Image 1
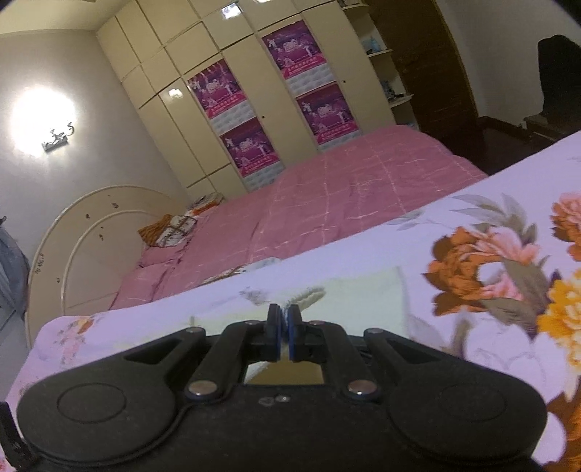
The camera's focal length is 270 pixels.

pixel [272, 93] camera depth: 7 feet
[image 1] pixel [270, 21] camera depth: 6 feet
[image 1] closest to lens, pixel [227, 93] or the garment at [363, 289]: The garment at [363, 289]
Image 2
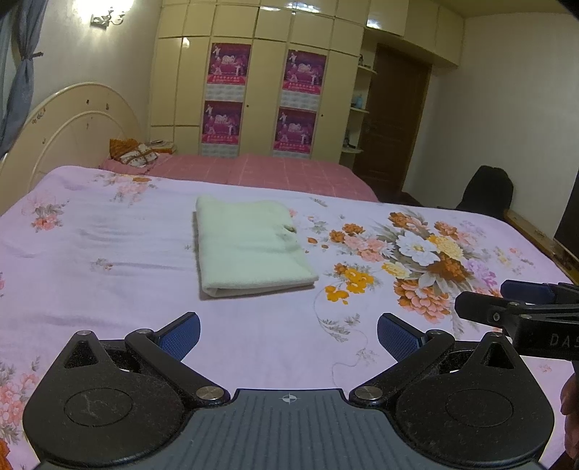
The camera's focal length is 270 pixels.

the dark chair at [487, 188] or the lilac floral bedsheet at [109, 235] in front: The lilac floral bedsheet
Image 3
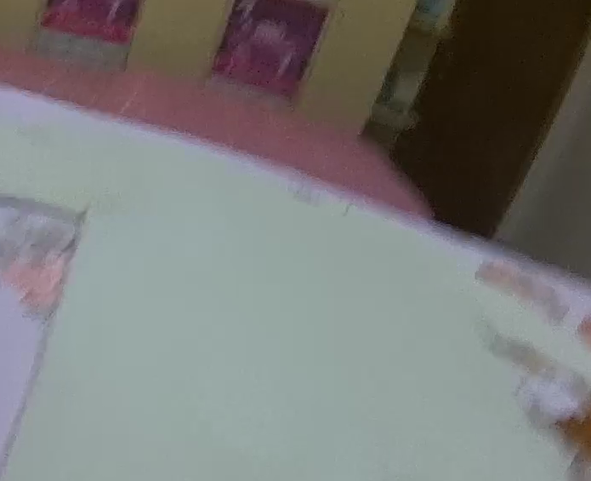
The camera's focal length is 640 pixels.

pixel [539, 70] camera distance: 11 feet
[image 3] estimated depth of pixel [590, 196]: 11 feet
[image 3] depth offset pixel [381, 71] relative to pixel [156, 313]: 8 feet
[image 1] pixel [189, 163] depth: 8 feet
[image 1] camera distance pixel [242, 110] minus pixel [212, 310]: 6 feet
